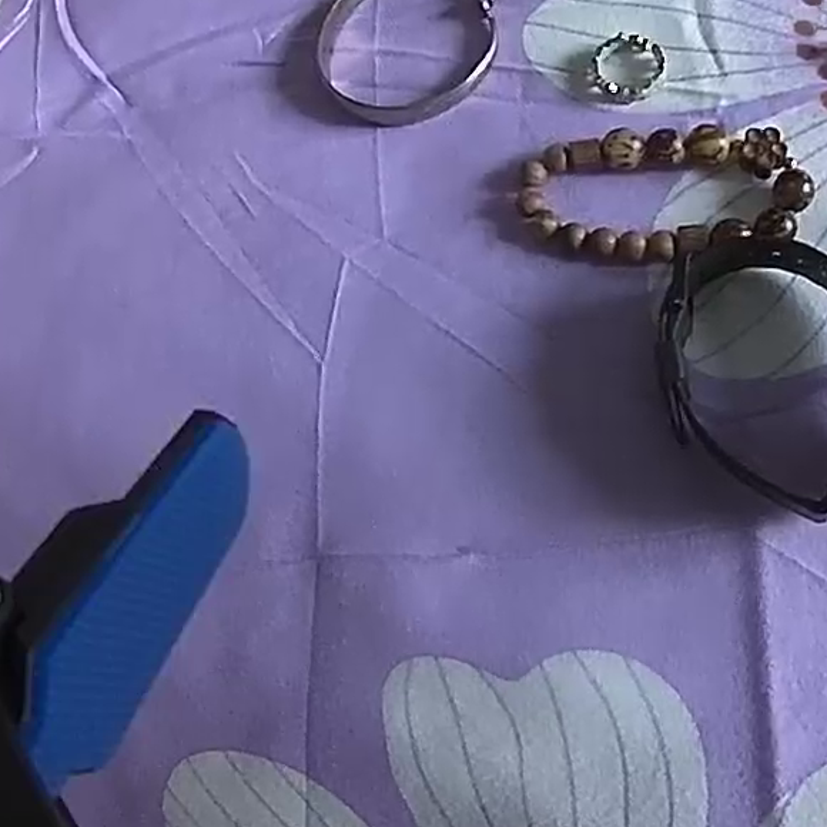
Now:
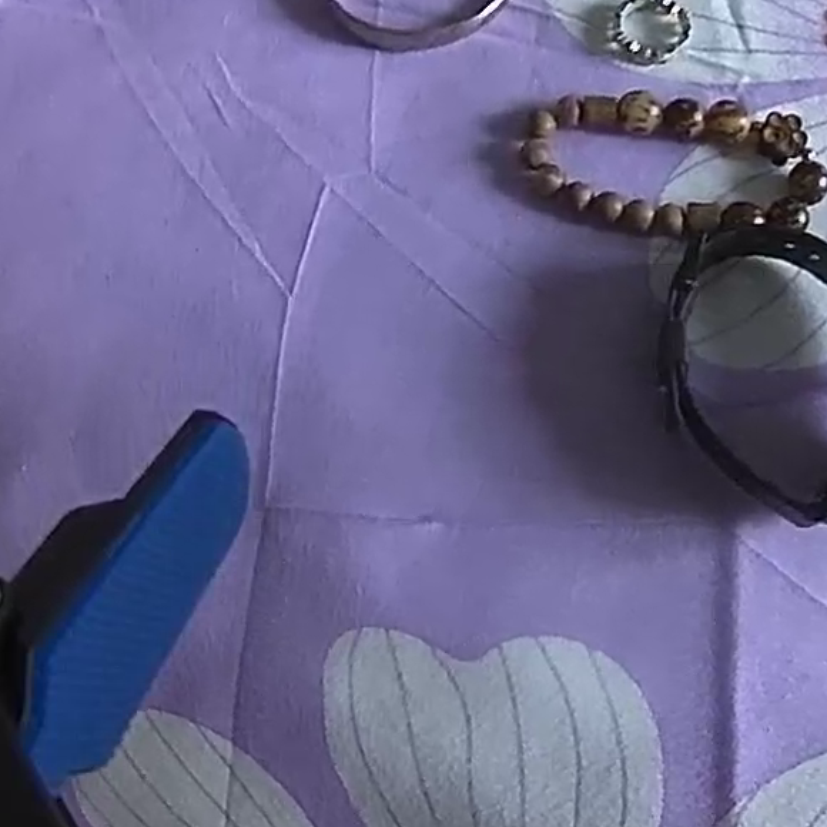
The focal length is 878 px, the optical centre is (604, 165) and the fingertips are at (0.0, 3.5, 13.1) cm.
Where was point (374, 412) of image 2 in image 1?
[408, 459]
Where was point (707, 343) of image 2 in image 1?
[711, 358]
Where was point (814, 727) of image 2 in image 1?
out of view
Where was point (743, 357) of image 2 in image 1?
[747, 367]
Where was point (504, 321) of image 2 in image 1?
[517, 362]
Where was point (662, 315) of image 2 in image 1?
[656, 339]
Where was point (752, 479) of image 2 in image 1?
[764, 484]
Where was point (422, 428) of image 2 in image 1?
[453, 469]
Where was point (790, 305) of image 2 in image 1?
[789, 311]
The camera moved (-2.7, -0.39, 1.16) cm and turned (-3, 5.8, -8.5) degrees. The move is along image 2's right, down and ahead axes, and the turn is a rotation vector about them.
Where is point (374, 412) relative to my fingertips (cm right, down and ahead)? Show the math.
Same point in image 1: (408, 459)
Lens distortion: large, but it mostly cancels out here
Corrected for the turn = (408, 459) rotated by (3, -5.8, 8.5) degrees = (277, 378)
Parallax in x = 277 - 374 = -97 px
Pixels from centre = 277 - 604 = -327 px
Depth = (focal length · move right - pixels from centre · move ahead) / parallax = (878 · (-2.7) - (-327) · 1.16) / (-97) = (-2370.6 - (-379.32)) / (-97) = -1991.28 / (-97) = 20.5 cm
Right of the camera ≈ -5.7 cm
Down from the camera ≈ 6.1 cm
Offset = (right, down, depth) - fingertips = (-5.7, 6.1, 20.5) - (0.0, 3.5, 13.1) = (-5.7, 2.6, 7.4) cm
If I closed now, would that point be between the fingertips? no
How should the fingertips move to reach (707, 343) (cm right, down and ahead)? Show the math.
Same point in image 1: (711, 358)
Lens distortion: small
Corrected for the turn = (711, 358) rotated by (3, -5.8, 8.5) degrees = (595, 316)
Parallax in x = 595 - 707 = -112 px
Pixels from centre = 595 - 604 = -9 px
Depth = (focal length · move right - pixels from centre · move ahead) / parallax = (878 · (-2.7) - (-9) · 1.16) / (-112) = (-2370.6 - (-10.44)) / (-112) = -2360.16 / (-112) = 21.1 cm
Right of the camera = (x - centre x) · depth / focal length = (707 - 604) · 21.1 / 878 = 2.5 cm
Down from the camera = (y - centre y) · depth / focal length = (343 - 165) · 21.1 / 878 = 4.3 cm
Offset = (right, down, depth) - fingertips = (2.5, 4.3, 21.1) - (0.0, 3.5, 13.1) = (2.5, 0.8, 8.0) cm
If I closed now, would that point be between the fingertips? no
